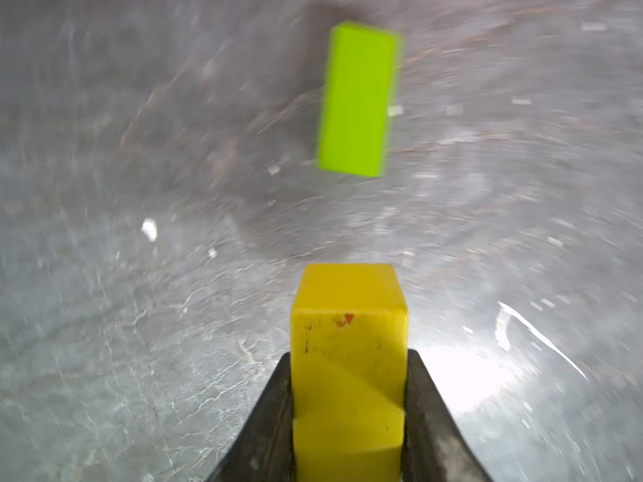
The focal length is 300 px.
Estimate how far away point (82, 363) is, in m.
0.159
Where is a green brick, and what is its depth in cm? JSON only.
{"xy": [364, 59], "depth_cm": 13.1}
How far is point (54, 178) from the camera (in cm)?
15.3
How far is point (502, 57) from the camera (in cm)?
16.7
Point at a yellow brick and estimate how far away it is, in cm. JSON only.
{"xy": [349, 313], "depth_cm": 7.0}
